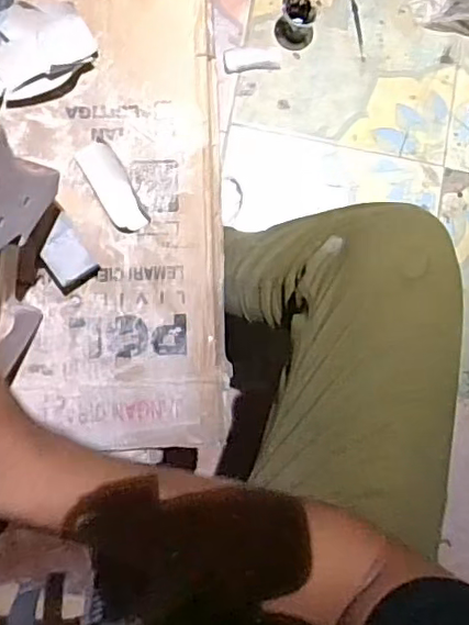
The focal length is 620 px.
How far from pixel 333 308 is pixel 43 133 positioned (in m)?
0.349

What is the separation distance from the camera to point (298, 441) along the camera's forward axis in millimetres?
516

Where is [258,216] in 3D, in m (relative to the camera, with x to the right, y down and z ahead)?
(0.045, -0.178, 1.134)

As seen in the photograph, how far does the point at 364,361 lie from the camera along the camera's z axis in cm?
49.0

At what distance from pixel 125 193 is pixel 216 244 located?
105 millimetres

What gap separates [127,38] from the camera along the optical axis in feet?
2.038

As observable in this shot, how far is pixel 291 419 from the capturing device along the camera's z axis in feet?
1.712

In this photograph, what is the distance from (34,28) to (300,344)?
0.404 meters

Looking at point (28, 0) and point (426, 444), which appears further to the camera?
point (28, 0)

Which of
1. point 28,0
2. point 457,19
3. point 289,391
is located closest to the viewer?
point 289,391

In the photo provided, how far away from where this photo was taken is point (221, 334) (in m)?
0.636

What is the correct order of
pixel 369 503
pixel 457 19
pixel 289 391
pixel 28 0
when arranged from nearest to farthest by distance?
pixel 369 503
pixel 289 391
pixel 28 0
pixel 457 19

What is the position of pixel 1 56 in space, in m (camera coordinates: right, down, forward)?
(-0.230, -0.254, 0.610)

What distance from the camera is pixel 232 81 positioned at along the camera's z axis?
1.063m

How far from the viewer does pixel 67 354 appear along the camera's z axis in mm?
638

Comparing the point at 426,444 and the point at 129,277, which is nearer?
the point at 426,444

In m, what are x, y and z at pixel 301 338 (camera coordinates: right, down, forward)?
(0.058, 0.022, 0.533)

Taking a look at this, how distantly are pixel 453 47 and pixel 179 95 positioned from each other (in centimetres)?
69.4

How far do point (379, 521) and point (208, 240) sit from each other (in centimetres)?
31.3

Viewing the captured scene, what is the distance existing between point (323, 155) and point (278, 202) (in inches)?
4.76

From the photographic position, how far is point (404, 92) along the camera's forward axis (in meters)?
1.086

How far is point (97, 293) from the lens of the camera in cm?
63.8

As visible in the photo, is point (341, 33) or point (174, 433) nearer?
point (174, 433)
